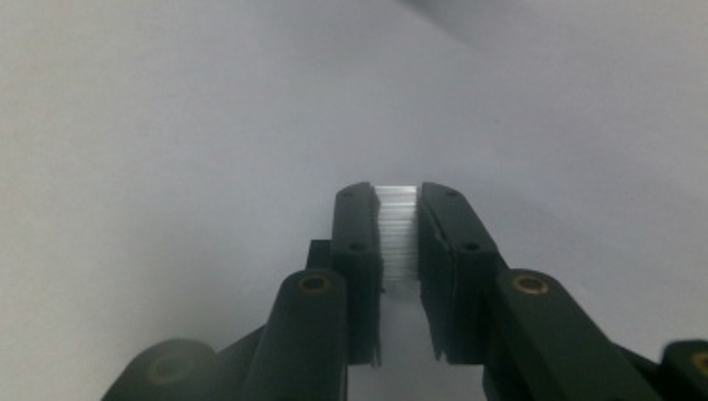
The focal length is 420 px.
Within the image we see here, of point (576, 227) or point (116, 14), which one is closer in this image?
point (576, 227)

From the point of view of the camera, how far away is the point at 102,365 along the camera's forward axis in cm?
11.8

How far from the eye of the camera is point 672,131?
4.86 inches

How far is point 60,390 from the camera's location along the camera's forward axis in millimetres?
117

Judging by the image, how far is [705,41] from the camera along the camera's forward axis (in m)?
0.13

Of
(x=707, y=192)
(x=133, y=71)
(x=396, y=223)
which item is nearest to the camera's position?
(x=396, y=223)

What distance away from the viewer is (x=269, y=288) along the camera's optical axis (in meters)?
0.12

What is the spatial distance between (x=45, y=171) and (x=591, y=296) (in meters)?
0.17

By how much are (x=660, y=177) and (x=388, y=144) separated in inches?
3.18

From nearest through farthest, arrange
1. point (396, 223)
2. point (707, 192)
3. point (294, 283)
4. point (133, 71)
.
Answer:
1. point (294, 283)
2. point (396, 223)
3. point (707, 192)
4. point (133, 71)

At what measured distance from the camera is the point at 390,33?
0.14 meters

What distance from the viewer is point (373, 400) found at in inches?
4.44

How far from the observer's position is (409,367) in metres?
0.11

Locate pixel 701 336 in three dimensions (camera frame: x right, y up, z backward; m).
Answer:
(0.093, -0.036, -0.111)

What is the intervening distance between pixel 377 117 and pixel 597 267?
0.253ft

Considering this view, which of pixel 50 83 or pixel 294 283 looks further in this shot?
pixel 50 83

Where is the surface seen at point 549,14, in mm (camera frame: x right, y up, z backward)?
(65, 62, -135)

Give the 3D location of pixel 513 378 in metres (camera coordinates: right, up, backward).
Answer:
(0.023, -0.026, -0.061)

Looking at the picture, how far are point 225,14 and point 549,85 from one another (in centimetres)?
11.0

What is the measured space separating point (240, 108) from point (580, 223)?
10.9cm

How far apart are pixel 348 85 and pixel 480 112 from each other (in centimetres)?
4.3

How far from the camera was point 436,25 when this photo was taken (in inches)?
5.36

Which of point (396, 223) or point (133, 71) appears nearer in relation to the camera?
point (396, 223)
